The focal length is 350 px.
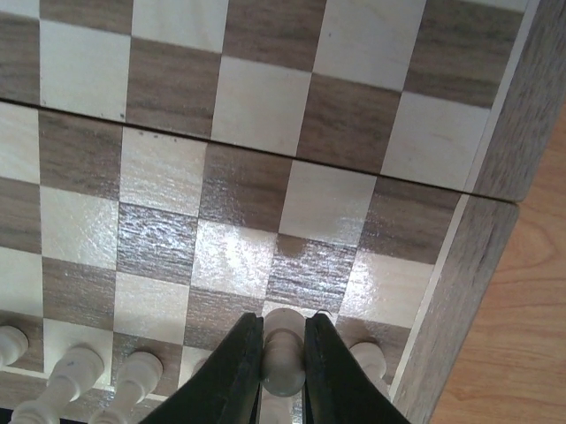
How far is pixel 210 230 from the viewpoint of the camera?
132 mm

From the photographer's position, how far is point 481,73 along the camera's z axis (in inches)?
4.44

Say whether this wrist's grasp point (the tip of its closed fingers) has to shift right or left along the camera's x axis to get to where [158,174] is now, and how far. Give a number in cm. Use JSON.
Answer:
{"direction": "left", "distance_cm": 4.7}

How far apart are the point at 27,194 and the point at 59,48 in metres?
0.056

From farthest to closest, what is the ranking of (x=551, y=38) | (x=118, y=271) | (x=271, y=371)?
1. (x=118, y=271)
2. (x=551, y=38)
3. (x=271, y=371)

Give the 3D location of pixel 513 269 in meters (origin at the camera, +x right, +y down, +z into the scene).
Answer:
(0.107, 0.027, 0.159)

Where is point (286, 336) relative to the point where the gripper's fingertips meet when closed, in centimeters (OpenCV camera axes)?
(0.0, 0.2, 0.3)

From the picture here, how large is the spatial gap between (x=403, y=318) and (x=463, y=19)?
4.31 inches

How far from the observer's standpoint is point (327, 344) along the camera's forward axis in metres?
0.071

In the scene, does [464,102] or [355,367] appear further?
[464,102]

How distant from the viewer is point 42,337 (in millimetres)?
151

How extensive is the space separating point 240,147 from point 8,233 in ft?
0.330

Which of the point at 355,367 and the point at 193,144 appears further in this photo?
the point at 193,144

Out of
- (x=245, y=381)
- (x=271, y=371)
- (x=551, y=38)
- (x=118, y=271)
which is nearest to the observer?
(x=245, y=381)

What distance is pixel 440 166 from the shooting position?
0.122 meters

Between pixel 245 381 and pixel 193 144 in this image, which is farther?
pixel 193 144

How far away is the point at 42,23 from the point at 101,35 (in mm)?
20

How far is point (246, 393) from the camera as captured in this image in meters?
0.064

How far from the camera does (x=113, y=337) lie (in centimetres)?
14.9

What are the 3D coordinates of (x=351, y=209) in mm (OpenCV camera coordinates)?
(25, -1, 128)

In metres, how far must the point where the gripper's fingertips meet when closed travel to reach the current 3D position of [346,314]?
0.052

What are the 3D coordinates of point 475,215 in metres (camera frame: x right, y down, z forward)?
(0.070, 0.002, 0.126)

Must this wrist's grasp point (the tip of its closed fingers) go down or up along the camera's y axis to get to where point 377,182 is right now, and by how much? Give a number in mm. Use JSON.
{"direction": "up", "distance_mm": 44}

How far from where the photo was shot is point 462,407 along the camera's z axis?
0.183 meters

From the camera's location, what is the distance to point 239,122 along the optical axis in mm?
120

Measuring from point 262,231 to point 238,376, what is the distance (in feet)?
0.247

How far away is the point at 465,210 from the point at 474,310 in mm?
43
